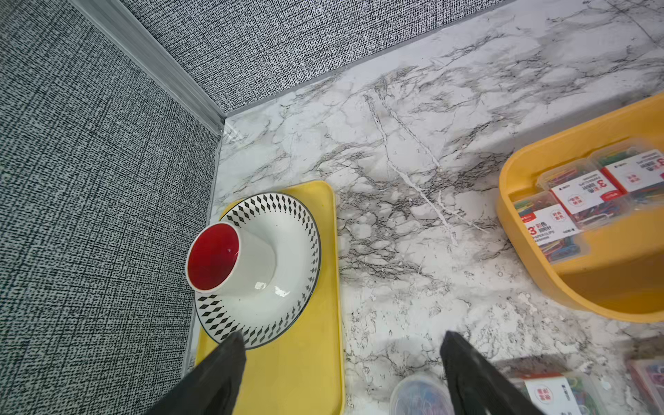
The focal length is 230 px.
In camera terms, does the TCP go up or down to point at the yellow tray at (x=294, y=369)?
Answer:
Shift down.
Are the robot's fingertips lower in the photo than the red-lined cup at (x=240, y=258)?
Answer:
Yep.
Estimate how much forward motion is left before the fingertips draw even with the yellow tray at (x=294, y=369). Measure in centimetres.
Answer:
11.0 centimeters or so.
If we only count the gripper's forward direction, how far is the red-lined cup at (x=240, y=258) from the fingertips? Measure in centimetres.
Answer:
Something like 15.5 centimeters.
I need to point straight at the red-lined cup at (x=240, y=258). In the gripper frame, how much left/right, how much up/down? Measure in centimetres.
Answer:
Move 11.4 centimeters left and 8.0 centimeters down.
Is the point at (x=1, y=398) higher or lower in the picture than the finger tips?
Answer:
In the picture, the point at (x=1, y=398) appears lower than the finger tips.
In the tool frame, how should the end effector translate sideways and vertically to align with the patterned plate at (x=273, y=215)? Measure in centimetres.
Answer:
Move 10.2 centimeters left and 8.0 centimeters down.
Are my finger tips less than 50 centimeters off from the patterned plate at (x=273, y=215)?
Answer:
yep
